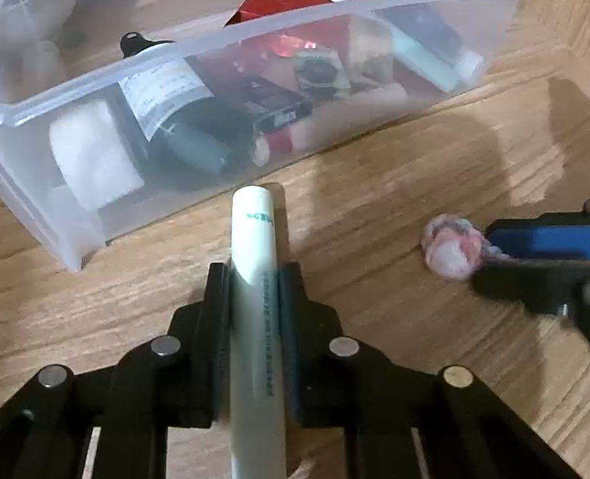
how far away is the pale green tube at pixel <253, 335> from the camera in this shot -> The z-distance from the camera to the pale green tube at pixel <253, 335> is 4.2 inches.
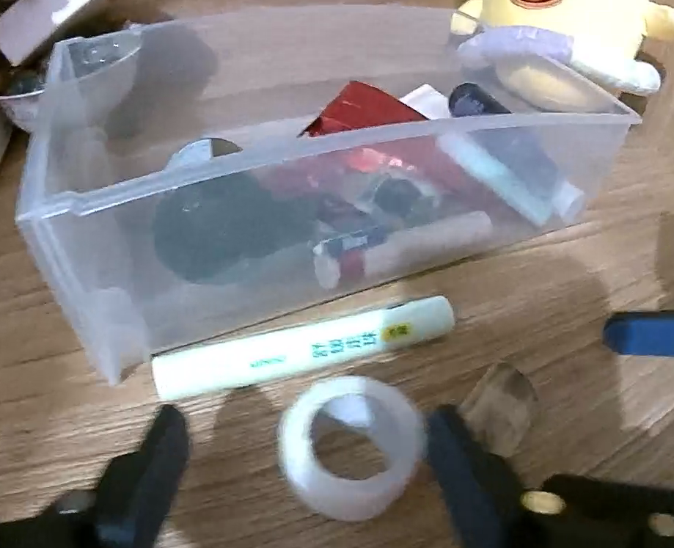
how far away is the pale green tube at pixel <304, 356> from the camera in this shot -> The z-distance from the camera to the pale green tube at pixel <304, 356> is 5.7 inches.
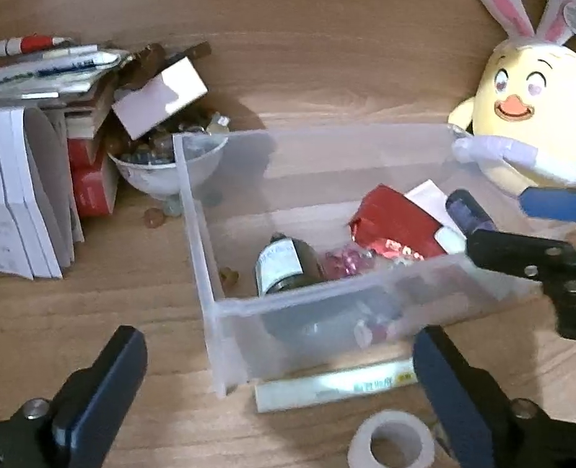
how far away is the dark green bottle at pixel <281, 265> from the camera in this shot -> The z-distance from the camera to the dark green bottle at pixel <281, 265> is 8.4 inches.
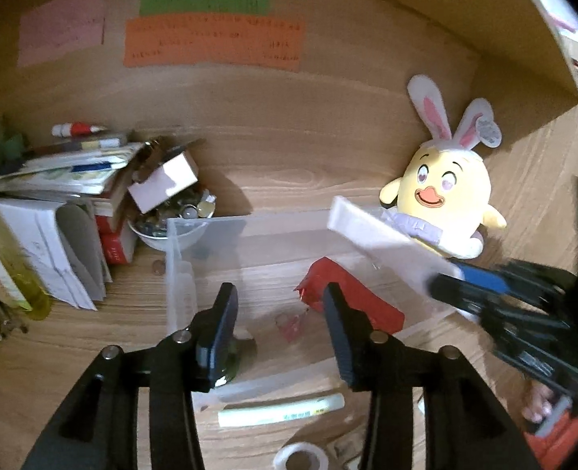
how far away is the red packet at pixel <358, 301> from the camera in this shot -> The z-distance from the camera to the red packet at pixel <358, 301> is 10.2 inches.
